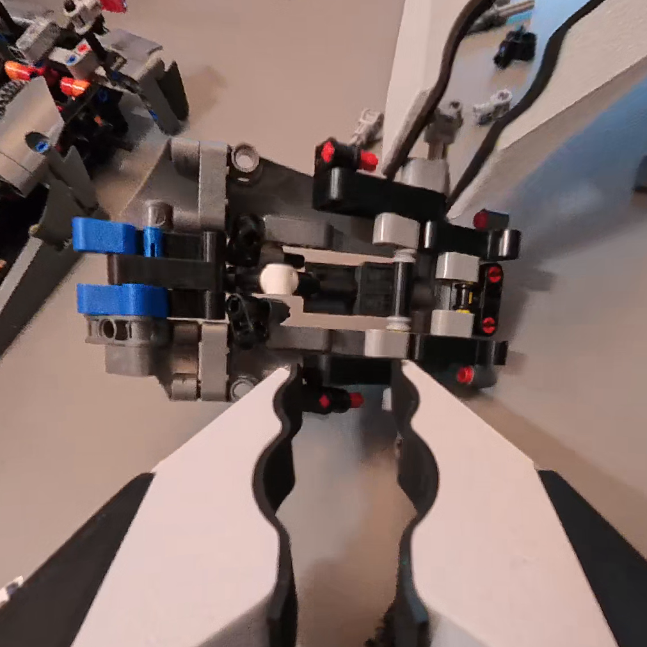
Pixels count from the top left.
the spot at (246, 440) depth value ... 10 cm
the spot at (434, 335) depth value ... 16 cm
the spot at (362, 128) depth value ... 25 cm
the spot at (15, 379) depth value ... 22 cm
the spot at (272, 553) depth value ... 7 cm
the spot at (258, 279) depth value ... 15 cm
